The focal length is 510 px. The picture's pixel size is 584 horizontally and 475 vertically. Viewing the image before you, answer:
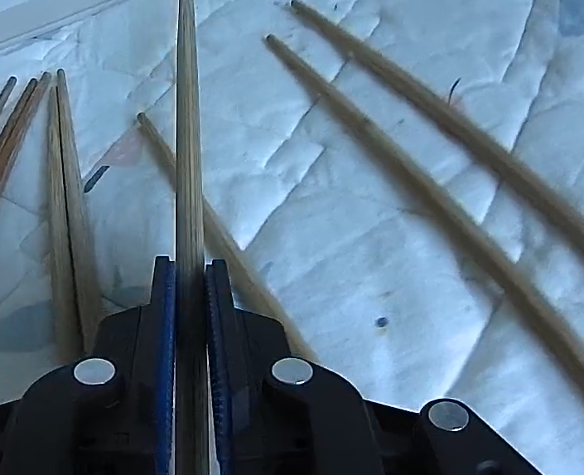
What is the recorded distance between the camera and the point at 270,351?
0.092 metres

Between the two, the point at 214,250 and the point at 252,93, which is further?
the point at 252,93

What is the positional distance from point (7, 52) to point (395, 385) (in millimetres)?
265

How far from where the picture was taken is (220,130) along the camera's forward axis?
0.611ft

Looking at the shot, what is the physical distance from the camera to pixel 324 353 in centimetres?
13.7

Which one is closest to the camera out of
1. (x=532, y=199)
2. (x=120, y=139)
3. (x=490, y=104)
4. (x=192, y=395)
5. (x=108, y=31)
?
(x=192, y=395)

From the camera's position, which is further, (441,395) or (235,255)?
(235,255)

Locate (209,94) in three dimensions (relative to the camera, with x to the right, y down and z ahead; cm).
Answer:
(-3.2, -5.8, 19.8)

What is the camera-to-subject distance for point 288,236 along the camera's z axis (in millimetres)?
158

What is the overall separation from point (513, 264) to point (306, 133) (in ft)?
0.280

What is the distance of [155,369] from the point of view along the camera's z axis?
0.082m

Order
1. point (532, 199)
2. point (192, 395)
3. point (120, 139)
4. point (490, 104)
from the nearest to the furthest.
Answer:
point (192, 395)
point (532, 199)
point (490, 104)
point (120, 139)

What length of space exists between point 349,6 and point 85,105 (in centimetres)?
12.9

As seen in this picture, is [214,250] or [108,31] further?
[108,31]

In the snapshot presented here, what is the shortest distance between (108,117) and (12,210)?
5.7 centimetres

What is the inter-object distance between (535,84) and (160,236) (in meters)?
0.148

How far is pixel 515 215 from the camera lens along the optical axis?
5.84 inches

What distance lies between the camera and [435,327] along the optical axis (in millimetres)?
136

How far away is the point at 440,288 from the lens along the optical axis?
0.463 feet

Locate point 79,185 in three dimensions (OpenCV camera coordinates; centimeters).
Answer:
(-8.0, -1.9, 18.1)

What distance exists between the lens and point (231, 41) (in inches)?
8.41

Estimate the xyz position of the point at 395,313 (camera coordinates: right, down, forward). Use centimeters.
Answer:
(2.9, 2.2, 14.0)

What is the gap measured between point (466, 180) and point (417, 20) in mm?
86
